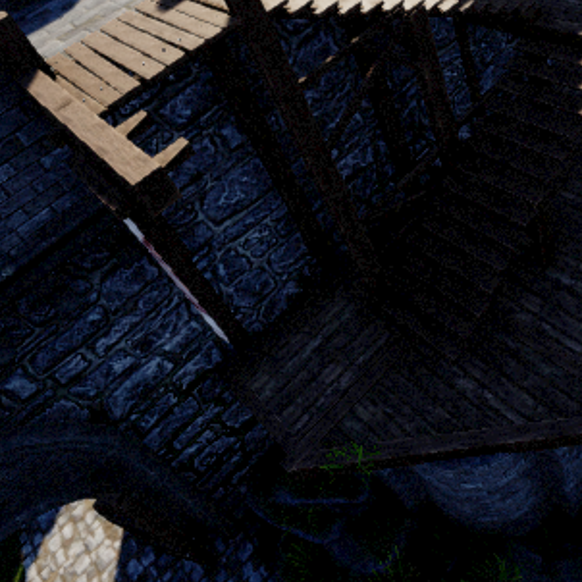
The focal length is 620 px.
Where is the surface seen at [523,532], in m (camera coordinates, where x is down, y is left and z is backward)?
(4.26, -4.29, -11.59)

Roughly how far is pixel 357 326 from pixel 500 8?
5.94 metres

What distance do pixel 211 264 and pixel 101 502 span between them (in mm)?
4641

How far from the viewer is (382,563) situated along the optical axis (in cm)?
1166

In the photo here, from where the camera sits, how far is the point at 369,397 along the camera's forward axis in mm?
10332

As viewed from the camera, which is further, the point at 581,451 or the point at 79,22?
the point at 581,451

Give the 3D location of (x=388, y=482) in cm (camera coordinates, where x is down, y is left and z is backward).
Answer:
(317, -177, -1120)

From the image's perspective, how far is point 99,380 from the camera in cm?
1048

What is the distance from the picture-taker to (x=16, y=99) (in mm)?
7176

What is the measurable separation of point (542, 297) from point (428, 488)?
12.3 ft

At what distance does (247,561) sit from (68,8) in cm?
1089

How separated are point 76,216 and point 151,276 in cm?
197

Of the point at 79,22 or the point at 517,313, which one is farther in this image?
the point at 517,313

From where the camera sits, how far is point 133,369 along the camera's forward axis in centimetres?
1075

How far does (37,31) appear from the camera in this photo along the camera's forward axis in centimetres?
887

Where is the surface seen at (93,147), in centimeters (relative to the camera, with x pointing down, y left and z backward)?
(-124, 160, -530)

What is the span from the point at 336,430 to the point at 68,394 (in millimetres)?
4068

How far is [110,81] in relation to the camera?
21.6ft

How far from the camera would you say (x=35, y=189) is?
784 centimetres

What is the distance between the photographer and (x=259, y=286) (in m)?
11.4
